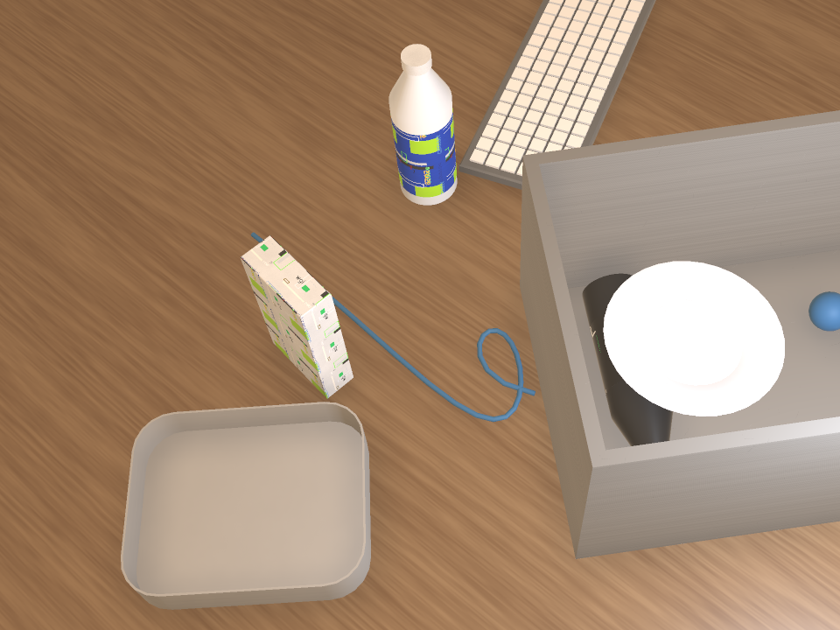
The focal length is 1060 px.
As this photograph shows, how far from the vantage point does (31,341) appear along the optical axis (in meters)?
1.13

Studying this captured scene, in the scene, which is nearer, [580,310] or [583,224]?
[583,224]

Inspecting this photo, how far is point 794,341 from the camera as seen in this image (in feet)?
3.50

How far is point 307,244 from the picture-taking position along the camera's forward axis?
117.4cm

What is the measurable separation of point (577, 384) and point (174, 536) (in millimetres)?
433

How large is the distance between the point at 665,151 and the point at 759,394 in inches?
9.37

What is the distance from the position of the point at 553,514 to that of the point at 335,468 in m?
0.21

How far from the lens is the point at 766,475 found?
2.773 feet

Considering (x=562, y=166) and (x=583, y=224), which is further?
(x=583, y=224)

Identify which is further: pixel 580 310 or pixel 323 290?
pixel 580 310

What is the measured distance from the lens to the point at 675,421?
3.388 ft

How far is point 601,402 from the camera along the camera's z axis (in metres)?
1.05

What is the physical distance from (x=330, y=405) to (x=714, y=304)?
0.39 metres

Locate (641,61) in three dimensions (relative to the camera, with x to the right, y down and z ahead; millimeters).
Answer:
(268, -306, 1277)

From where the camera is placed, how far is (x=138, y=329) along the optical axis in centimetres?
113.3

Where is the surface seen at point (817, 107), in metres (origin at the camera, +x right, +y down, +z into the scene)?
(0.460, -0.241, 1.223)

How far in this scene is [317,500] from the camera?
3.335 ft
